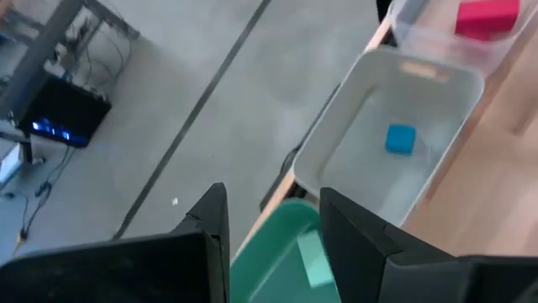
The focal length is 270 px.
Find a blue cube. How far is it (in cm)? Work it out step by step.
Position in the image: (402, 139)
Edges: (398, 153), (402, 125)
Size in the image = √((402 - 398)² + (153 - 125)²) = 28 px
True size ≈ 3.5 cm
Distance = focal length · true size / size in the image = 270 · 3.5 / 28 = 33.8 cm
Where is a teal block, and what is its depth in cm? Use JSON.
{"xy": [315, 261], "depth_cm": 33.6}
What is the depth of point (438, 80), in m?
0.316
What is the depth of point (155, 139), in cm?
201.0
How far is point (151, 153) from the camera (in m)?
1.987
